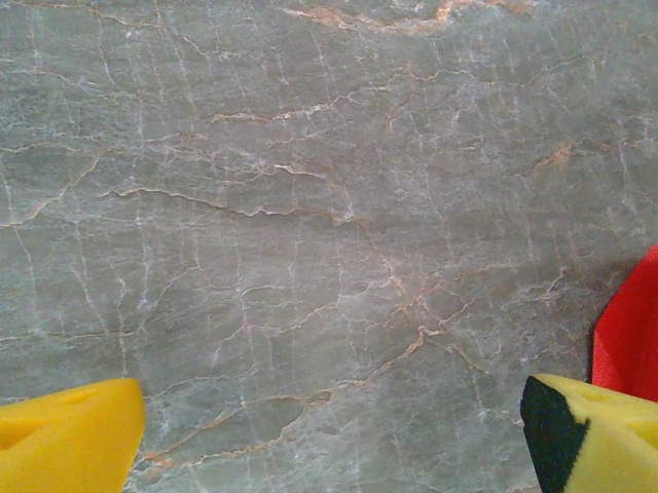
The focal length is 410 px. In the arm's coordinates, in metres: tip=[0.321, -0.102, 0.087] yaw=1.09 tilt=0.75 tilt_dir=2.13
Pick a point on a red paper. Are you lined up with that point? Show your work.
Red paper: pixel (624, 367)
Going straight down, the gripper lands at: (251, 365)
Offset right in the image ≈ 0.227 m
Offset up in the image ≈ -0.014 m
Image right, in the arm's axes = (cos(yaw), sin(yaw)) = (cos(1.09), sin(1.09)) = (0.462, 0.887)
Image up, in the arm's axes = (-sin(yaw), cos(yaw)) = (-0.887, 0.462)
Move = offset right × image right + offset up × image up = 0.227 × (0.462, 0.887) + (-0.014) × (-0.887, 0.462) = (0.117, 0.195) m
Target = tip + move = (0.321, -0.102) + (0.117, 0.195) = (0.438, 0.093) m
Distance to move = √(0.117² + 0.195²) = 0.227 m
Lined up (within 0.02 m)? 0.227 ≥ 0.02, so no
